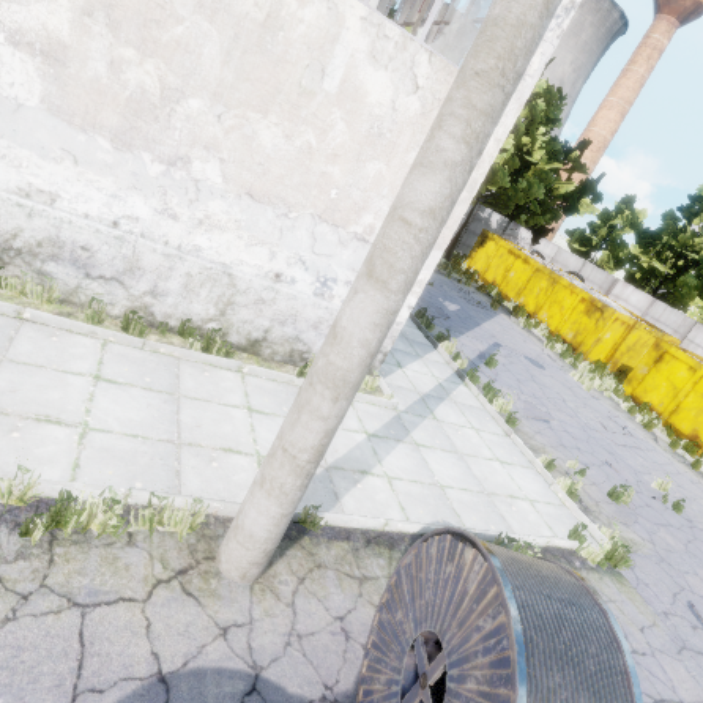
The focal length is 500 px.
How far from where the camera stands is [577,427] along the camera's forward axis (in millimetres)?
13563

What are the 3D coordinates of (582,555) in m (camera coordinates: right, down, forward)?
(3.70, 3.26, 7.86)

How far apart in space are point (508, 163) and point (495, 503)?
20.9 meters

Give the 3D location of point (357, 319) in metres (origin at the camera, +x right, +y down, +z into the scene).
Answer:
(0.05, -0.24, 3.75)

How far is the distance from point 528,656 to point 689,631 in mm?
6662

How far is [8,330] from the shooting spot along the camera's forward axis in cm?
651

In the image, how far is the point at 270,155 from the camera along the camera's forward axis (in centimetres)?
730

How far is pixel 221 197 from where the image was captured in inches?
292

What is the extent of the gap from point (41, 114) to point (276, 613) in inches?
251

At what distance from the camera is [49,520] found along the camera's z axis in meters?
4.26

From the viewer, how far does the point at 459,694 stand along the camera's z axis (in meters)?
3.00

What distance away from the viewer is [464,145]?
10.7 ft

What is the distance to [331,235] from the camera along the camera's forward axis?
815cm

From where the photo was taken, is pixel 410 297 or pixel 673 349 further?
pixel 673 349

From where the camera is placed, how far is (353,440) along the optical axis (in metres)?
7.85

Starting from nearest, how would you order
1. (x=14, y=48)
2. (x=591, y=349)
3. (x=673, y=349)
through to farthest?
1. (x=14, y=48)
2. (x=673, y=349)
3. (x=591, y=349)

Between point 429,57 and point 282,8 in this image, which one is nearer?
point 282,8

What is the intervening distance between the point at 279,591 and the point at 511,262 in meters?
25.9

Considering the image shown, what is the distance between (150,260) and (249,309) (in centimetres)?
166

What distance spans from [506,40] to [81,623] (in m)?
5.00

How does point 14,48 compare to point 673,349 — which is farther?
point 673,349

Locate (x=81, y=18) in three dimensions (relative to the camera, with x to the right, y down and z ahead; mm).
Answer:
(-3105, -3838, 6019)

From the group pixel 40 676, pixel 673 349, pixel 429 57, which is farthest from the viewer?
pixel 673 349
